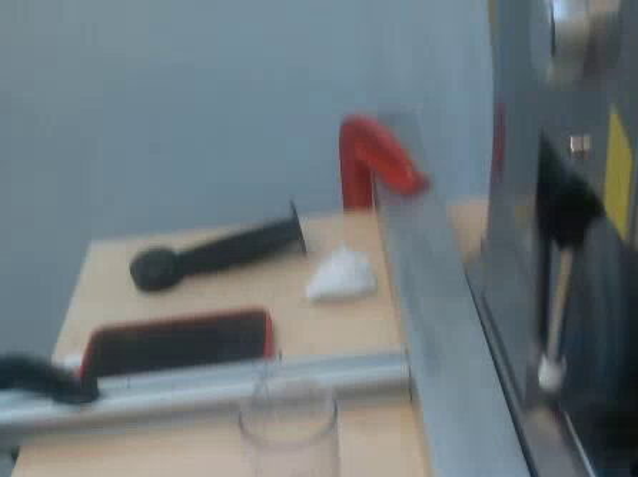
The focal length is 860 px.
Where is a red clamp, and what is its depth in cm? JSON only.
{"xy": [378, 154], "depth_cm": 73.1}
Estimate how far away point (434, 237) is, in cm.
67.0
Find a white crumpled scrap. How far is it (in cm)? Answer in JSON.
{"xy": [342, 274], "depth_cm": 70.0}
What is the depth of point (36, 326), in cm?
146.1
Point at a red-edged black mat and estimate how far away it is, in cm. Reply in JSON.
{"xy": [180, 340], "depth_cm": 66.9}
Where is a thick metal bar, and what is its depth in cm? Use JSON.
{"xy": [457, 386], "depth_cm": 53.3}
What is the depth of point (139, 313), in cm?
72.8
